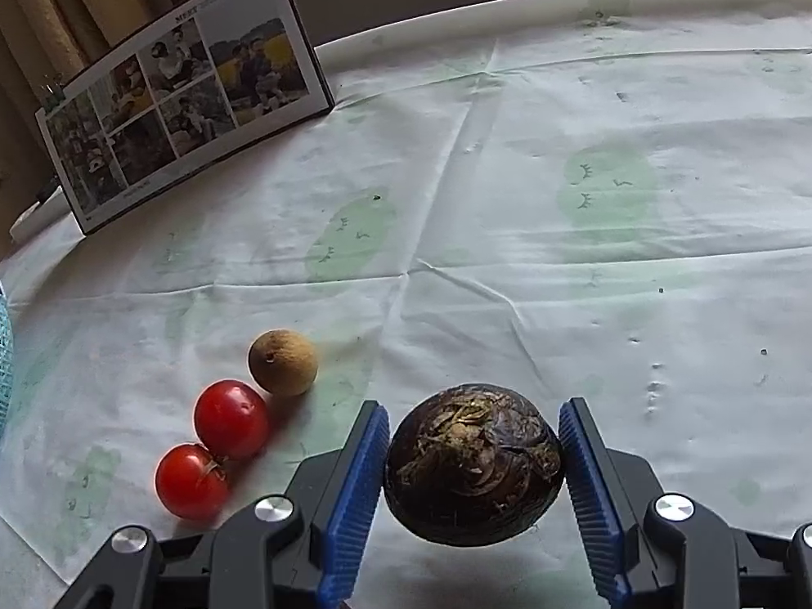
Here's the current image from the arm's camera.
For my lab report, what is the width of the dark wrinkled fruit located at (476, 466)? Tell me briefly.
3.9 cm wide.

